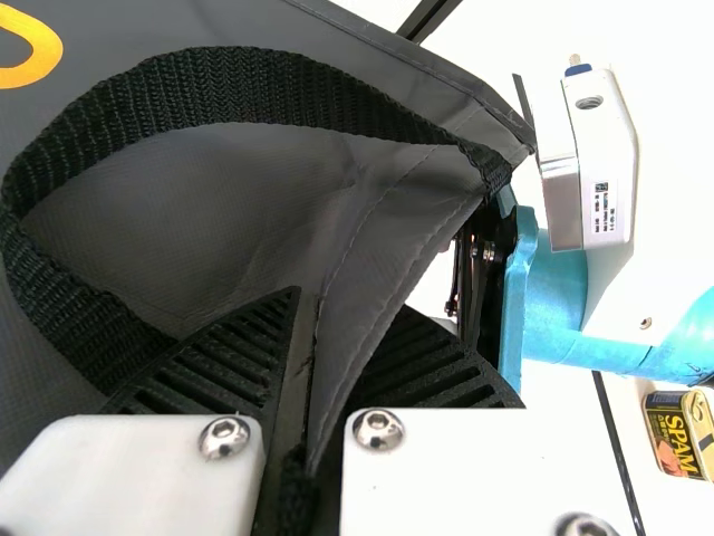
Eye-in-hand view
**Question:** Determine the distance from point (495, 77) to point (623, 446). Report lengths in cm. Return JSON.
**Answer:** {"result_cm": 45.6}

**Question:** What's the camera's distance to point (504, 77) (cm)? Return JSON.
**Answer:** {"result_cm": 54.1}

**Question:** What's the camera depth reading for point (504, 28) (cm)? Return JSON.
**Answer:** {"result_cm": 46.1}

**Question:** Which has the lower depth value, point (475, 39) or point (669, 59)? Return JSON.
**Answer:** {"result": "point (475, 39)"}

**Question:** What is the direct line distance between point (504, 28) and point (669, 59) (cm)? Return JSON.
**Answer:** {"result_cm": 30.6}

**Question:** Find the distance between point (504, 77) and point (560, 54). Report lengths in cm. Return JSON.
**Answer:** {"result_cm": 7.1}

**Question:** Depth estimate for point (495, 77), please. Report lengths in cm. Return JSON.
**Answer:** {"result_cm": 53.2}

